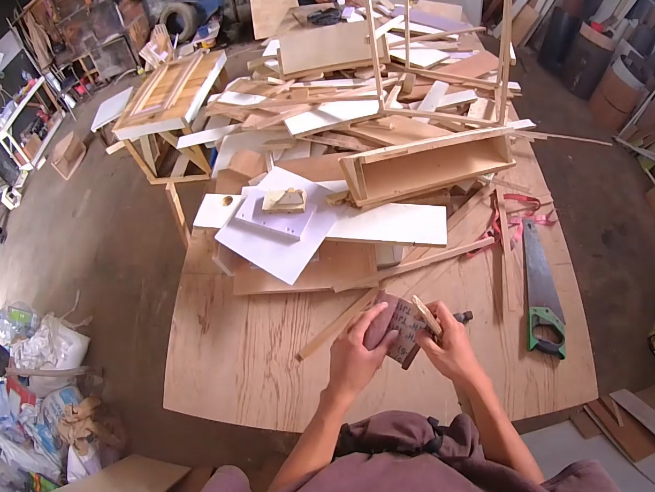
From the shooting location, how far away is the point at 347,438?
1.680 ft

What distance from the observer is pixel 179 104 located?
1.721m

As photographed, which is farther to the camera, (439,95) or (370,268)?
(439,95)

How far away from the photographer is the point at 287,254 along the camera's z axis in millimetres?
801

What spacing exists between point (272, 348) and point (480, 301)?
0.569m

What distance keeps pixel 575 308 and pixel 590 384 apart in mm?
232

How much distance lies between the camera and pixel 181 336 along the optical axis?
887 millimetres

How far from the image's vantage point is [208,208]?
93.0cm

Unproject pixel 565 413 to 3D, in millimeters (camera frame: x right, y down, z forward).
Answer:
(1130, 879, 1163)

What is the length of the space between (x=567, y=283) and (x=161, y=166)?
254.9 centimetres

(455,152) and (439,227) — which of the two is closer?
(439,227)

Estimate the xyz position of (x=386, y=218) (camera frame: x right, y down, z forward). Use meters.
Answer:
(0.145, -0.068, 0.808)

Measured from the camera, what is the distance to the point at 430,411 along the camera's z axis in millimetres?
685

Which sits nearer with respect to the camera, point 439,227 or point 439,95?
point 439,227

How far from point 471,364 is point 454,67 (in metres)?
1.270

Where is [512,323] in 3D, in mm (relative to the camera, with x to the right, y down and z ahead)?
(482, 215, 760)

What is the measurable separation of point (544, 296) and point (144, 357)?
1.877 meters

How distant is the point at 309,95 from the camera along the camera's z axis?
1.226 meters

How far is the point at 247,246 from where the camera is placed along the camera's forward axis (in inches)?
32.55

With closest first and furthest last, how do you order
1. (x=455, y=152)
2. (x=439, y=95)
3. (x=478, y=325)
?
(x=478, y=325)
(x=455, y=152)
(x=439, y=95)

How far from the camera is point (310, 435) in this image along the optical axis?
0.435 meters

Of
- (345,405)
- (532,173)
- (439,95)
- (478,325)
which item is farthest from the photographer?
(439,95)

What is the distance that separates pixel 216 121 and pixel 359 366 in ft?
4.035
